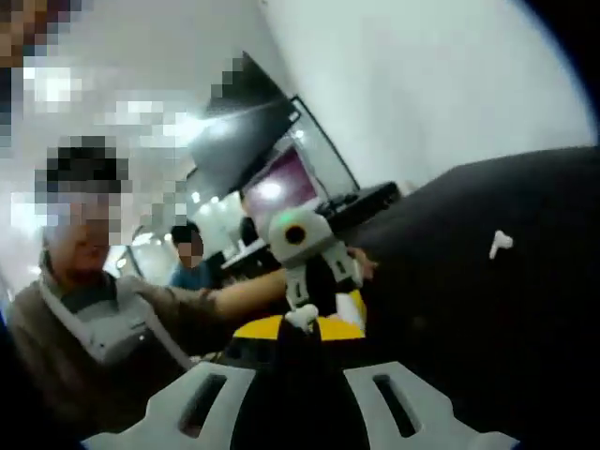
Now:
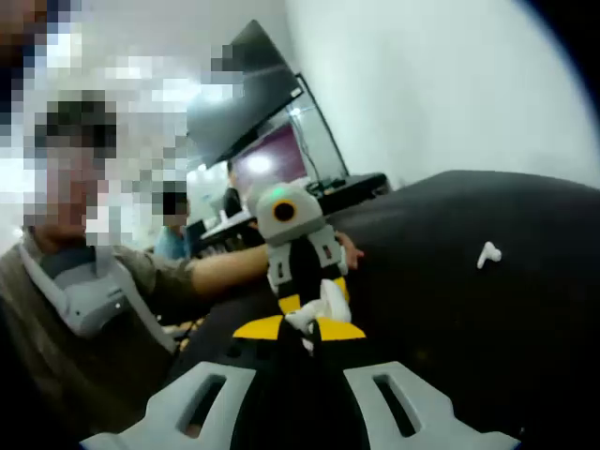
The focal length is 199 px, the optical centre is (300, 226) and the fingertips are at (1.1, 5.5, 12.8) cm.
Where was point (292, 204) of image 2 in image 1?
[301, 227]
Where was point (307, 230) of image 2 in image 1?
[319, 249]
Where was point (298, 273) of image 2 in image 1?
[314, 291]
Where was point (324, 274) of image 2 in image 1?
[339, 288]
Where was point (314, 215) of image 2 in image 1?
[324, 233]
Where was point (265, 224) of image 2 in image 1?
[279, 248]
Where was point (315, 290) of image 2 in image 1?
[332, 305]
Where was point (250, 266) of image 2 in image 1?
[270, 290]
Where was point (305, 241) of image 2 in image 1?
[319, 259]
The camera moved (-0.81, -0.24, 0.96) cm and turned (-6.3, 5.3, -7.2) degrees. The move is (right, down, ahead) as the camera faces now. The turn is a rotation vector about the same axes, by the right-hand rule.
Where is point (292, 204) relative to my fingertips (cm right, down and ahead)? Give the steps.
In image 1: (301, 227)
Lens distortion: small
Without the rotation = (301, 227) rotated by (6.3, -5.3, 7.2) degrees = (284, 204)
Shift in x = 284 - 292 = -8 px, too small to triangulate
Estimated depth: about 21.6 cm
Right of the camera = (x - centre x) * depth / focal length = (292 - 300) * 21.6 / 199 = -0.9 cm
Down from the camera = (y - centre y) * depth / focal length = (204 - 226) * 21.6 / 199 = -2.4 cm
Offset = (right, down, depth) - fingertips = (-0.9, -2.4, 21.6) - (1.1, 5.5, 12.8) = (-2.0, -7.9, 8.8) cm
Between the fingers? no
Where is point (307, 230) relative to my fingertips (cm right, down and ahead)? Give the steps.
In image 1: (319, 249)
Lens distortion: small
Without the rotation = (319, 249) rotated by (6.3, -5.3, 7.2) degrees = (299, 228)
Shift in x = 299 - 307 = -8 px, too small to triangulate
Estimated depth: about 23.5 cm
Right of the camera = (x - centre x) * depth / focal length = (307 - 300) * 23.5 / 199 = 0.8 cm
Down from the camera = (y - centre y) * depth / focal length = (230 - 226) * 23.5 / 199 = 0.5 cm
Offset = (right, down, depth) - fingertips = (0.8, 0.5, 23.5) - (1.1, 5.5, 12.8) = (-0.3, -5.0, 10.7) cm
Between the fingers? no
